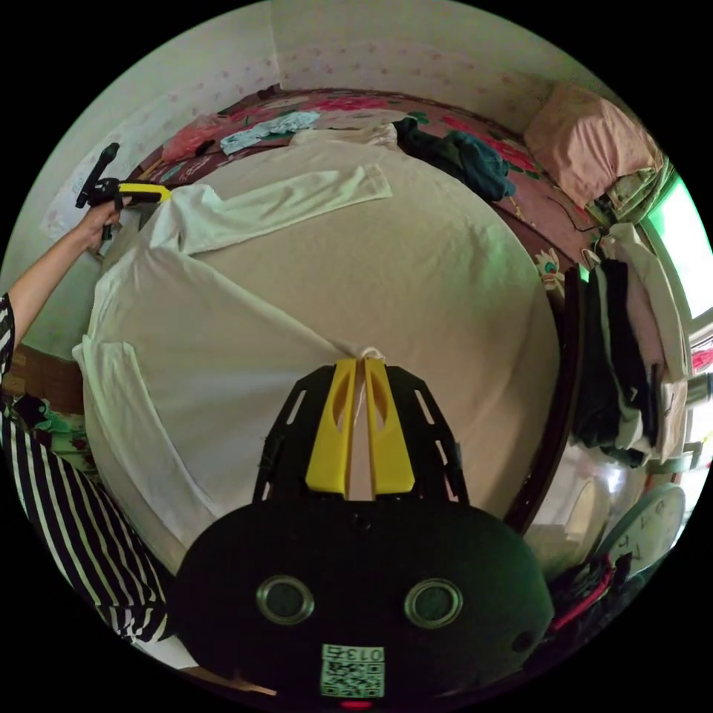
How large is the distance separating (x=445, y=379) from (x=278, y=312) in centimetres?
20.0

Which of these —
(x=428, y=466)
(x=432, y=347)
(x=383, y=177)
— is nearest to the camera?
(x=428, y=466)

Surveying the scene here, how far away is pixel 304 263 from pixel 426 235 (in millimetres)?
172

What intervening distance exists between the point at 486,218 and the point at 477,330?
8.67 inches

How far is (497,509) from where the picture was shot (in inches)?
7.16

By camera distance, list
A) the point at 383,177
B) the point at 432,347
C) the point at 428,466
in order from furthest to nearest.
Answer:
the point at 383,177, the point at 432,347, the point at 428,466

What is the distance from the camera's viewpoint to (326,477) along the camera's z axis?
6.0 cm

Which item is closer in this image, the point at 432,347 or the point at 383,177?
the point at 432,347

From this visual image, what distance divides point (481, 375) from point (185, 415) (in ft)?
1.169

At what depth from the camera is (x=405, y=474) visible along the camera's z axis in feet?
0.199

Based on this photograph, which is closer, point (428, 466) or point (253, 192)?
point (428, 466)

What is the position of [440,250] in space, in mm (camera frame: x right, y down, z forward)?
(112, -150, 246)

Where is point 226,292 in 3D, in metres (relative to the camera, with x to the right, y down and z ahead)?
(-0.171, -0.090, 0.231)

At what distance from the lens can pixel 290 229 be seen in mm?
253

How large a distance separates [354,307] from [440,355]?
0.108m

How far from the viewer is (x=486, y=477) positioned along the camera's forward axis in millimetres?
190

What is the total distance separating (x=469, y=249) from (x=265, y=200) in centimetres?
33.3

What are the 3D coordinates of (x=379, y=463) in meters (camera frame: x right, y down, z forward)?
(0.007, 0.034, 0.065)

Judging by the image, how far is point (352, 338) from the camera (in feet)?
0.717

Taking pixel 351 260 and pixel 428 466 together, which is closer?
pixel 428 466

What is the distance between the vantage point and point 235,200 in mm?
269

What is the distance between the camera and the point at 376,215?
0.259 meters

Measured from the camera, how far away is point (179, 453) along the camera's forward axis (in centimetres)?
19.0
